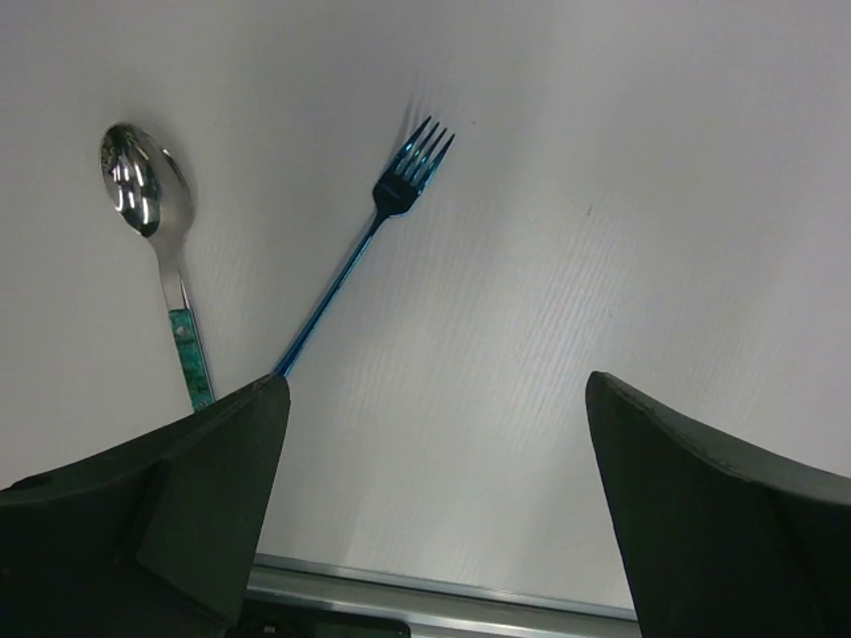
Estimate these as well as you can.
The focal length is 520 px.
the silver spoon approach-axis distance ahead of gripper: 13.5 cm.
jaw tip to the dark fork distance: 17.3 cm.
end effector lateral offset to the silver spoon: Left 14.6 cm.
